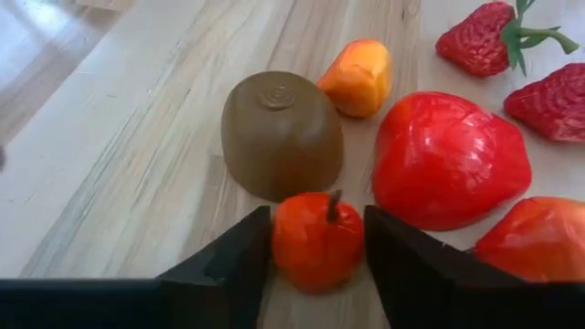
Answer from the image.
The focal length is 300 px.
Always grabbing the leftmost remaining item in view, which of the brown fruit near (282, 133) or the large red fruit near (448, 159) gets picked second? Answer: The large red fruit.
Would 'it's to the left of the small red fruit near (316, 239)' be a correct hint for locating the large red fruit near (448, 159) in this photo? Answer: No.
